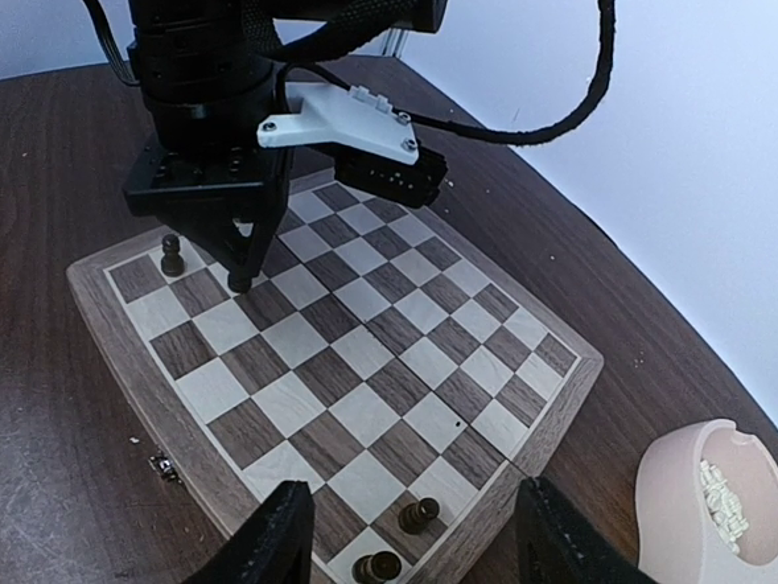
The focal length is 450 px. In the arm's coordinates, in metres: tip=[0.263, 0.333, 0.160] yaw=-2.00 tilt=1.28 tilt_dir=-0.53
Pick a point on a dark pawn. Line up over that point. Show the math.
Dark pawn: at (382, 567)
Where the gripper would land: (330, 575)
Error right in the picture ≈ 0.017 m
Error up in the picture ≈ 0.000 m
Picture right, in the arm's axes = (cos(yaw), sin(yaw)) = (cos(-2.00), sin(-2.00)) = (-0.416, -0.909)
Picture up, in the arm's axes = (-sin(yaw), cos(yaw)) = (0.909, -0.416)
Move = error right * picture right + error up * picture up = 0.017 * (-0.416, -0.909) + 0.000 * (0.909, -0.416) = (-0.007, -0.015) m
Goal = tip + move = (0.263, 0.333) + (-0.007, -0.015) = (0.256, 0.318) m
Distance to move = sqrt((-0.007)^2 + (-0.015)^2) = 0.017 m
Lined up already (within 0.02 m)? 0.017 < 0.02, so yes
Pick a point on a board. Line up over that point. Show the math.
Board: at (382, 371)
Where the gripper would land: (330, 575)
Error right in the picture ≈ 0.021 m
Error up in the picture ≈ 0.121 m
Picture right, in the arm's axes = (cos(yaw), sin(yaw)) = (cos(-2.00), sin(-2.00)) = (-0.416, -0.909)
Picture up, in the arm's axes = (-sin(yaw), cos(yaw)) = (0.909, -0.416)
Move = error right * picture right + error up * picture up = 0.021 * (-0.416, -0.909) + 0.121 * (0.909, -0.416) = (0.101, -0.069) m
Goal = tip + move = (0.263, 0.333) + (0.101, -0.069) = (0.364, 0.264) m
Distance to move = sqrt(0.101^2 + (-0.069)^2) = 0.122 m
Lined up already (within 0.02 m)? 0.122 >= 0.02, so no
